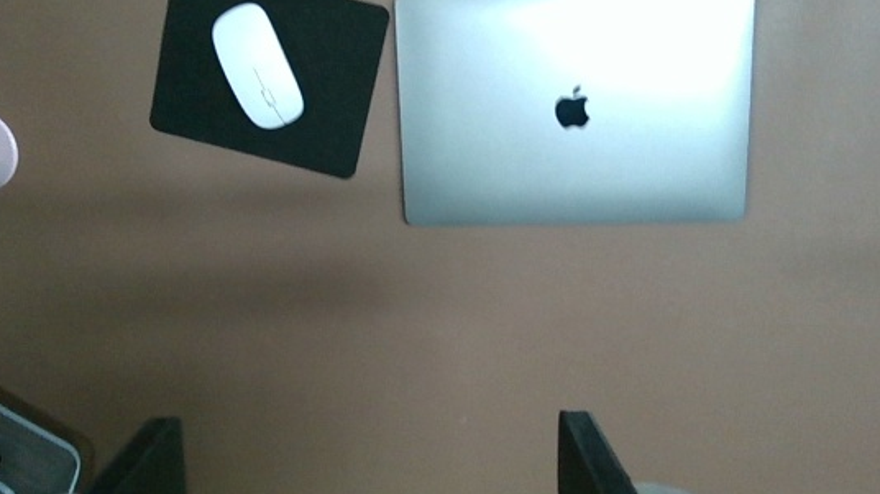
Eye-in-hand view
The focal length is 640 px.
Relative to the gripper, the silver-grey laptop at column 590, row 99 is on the right.
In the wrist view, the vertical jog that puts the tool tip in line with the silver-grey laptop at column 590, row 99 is 10.5 cm up.
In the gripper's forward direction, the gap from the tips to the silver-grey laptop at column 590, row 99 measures 40.3 cm.
